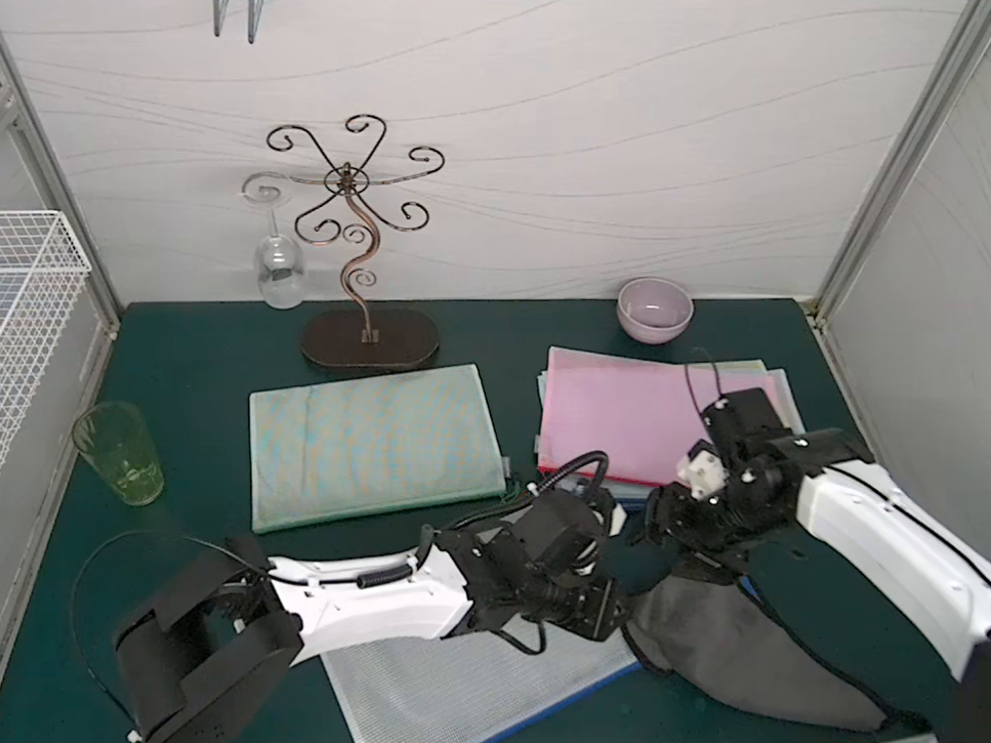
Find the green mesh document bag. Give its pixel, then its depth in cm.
(399, 444), 103.5 cm
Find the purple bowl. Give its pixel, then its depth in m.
(651, 310), 1.197 m
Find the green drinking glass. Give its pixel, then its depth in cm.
(114, 438), 96.3 cm
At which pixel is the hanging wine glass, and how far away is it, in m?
(280, 260), 0.980 m
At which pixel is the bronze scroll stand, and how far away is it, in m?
(361, 337), 1.177 m
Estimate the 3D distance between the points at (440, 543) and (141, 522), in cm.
54.4
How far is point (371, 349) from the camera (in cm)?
117.3
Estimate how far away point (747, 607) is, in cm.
90.7
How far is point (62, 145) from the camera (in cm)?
103.0
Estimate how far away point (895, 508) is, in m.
0.55
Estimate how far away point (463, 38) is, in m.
0.93
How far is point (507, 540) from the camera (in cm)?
67.5
